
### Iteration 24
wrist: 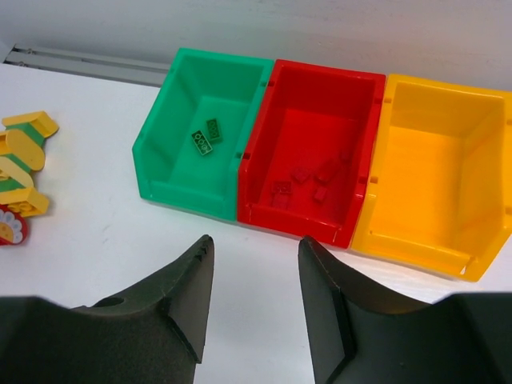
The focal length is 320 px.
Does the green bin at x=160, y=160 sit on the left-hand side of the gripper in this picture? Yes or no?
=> yes

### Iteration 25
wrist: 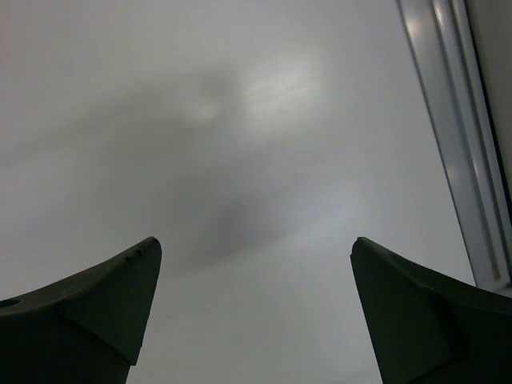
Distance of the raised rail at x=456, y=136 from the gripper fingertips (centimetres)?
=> 26.4 cm from the fingertips.
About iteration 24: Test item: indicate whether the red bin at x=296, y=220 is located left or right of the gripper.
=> Right, as far as I can tell.
